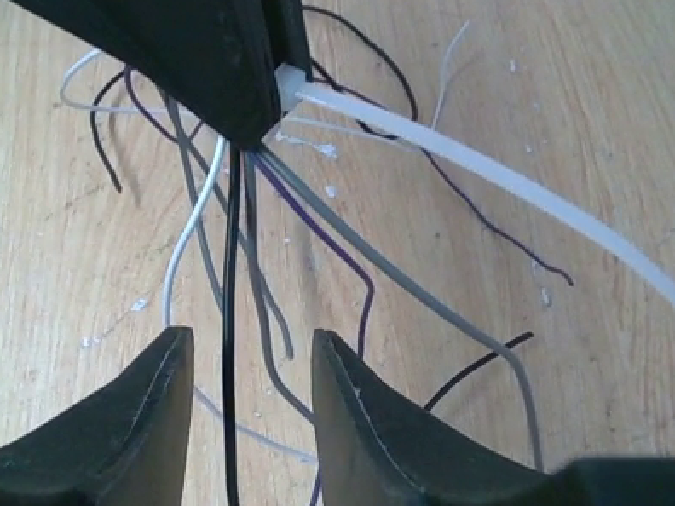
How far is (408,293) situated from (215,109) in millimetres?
193

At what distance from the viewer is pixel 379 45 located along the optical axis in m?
0.372

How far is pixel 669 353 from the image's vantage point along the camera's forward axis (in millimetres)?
303

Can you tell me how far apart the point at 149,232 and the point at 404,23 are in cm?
18.5

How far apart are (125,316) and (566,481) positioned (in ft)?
0.943

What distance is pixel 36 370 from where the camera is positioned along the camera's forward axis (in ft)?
0.941

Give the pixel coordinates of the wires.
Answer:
(232, 230)

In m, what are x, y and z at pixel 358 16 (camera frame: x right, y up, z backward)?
(0.011, 0.133, -0.380)

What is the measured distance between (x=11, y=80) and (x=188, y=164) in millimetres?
120

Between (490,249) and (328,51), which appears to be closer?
(490,249)

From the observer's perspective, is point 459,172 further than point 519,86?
No

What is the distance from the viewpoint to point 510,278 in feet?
1.035

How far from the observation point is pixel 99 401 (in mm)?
95

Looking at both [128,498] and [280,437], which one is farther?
[280,437]

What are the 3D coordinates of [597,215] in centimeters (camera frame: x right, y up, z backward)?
(12.3, 1.8, -33.1)

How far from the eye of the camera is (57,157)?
13.14 inches

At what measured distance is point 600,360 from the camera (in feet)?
0.986

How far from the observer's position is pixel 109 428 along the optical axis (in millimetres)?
85
